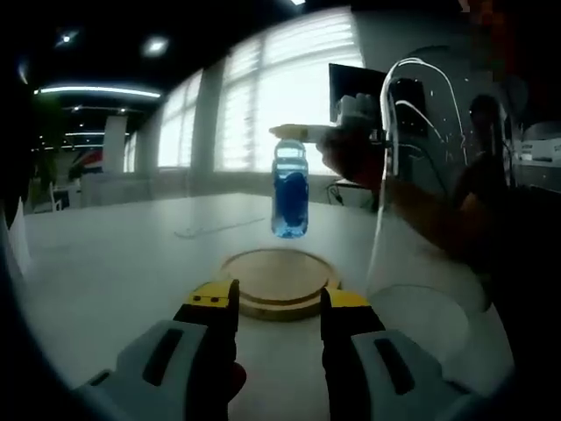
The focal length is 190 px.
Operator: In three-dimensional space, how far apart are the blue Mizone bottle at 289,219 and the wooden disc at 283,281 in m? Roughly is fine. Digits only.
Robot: 0.13
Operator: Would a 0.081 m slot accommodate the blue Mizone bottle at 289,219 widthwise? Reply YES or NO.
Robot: YES.
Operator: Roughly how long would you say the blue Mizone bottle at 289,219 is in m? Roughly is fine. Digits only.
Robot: 0.18
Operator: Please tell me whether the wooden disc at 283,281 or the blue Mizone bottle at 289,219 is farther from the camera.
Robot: blue Mizone bottle
